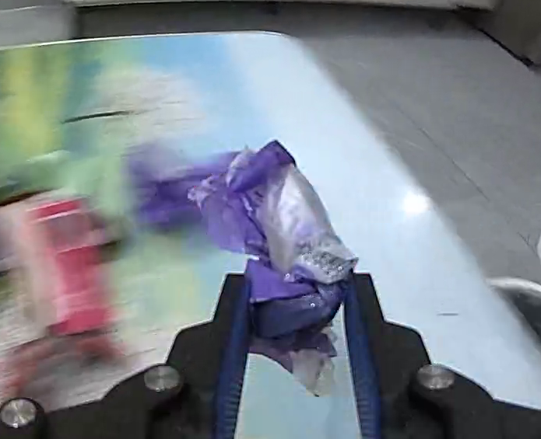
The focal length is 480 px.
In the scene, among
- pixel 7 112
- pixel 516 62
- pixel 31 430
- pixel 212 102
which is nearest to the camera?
pixel 31 430

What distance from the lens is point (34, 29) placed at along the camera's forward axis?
127.3 cm

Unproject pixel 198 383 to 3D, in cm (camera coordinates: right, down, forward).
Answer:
(-1.3, 3.1, 8.5)

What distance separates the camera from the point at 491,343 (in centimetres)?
27.9

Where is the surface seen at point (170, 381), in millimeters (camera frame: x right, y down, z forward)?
(-18, 30, 83)

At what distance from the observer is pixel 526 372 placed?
0.266 metres

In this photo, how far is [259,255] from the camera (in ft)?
0.430

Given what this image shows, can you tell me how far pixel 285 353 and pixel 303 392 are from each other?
126mm

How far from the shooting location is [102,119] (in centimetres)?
35.6

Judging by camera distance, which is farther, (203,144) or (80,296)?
(203,144)

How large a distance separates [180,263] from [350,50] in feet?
4.724

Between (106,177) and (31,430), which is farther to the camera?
(106,177)

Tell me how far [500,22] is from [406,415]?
2.299 meters

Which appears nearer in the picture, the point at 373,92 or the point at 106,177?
the point at 106,177

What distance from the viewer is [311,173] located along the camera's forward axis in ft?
1.178

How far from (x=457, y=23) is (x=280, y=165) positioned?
227.5 centimetres

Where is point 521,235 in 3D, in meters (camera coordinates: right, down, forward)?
(0.612, 0.052, 1.063)

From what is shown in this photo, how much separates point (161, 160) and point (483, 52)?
1980mm

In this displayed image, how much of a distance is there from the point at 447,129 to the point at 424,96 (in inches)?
6.81

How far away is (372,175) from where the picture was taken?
1.217 feet

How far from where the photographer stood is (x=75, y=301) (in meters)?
0.222

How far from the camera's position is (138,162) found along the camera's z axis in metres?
0.268

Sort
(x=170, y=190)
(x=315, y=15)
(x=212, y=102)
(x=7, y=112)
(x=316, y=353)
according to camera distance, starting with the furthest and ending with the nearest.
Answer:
(x=315, y=15), (x=212, y=102), (x=7, y=112), (x=170, y=190), (x=316, y=353)
